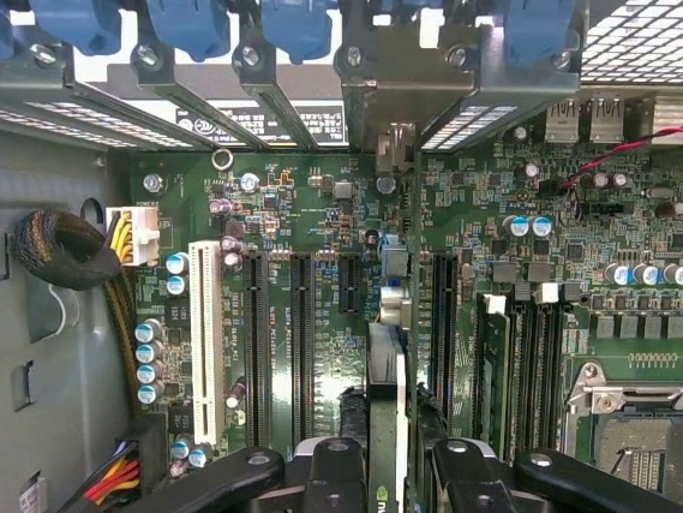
The point at <261, 280>: more than 80 mm from the lens or not? (yes/no)
=> Yes.
The gpu at <385, 417> or the green circuit board at <336, 226>: which one is nearer the camera?
=> The gpu.
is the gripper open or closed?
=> closed on a card
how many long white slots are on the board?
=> there's one long white slot.
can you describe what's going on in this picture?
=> a robot gripper is reaching into an open computer case and holding an expansion card upright over a green motherboard. there are long card slots, capacitors and chips around it, and part of a cpu socket on the right. blue plastic latches and metal slot brackets run along the top.
What's the range from the camera to the point at <147, 352>?
=> 205 mm.
What depth does the camera see the point at <175, 69> at?
=> 95 mm.
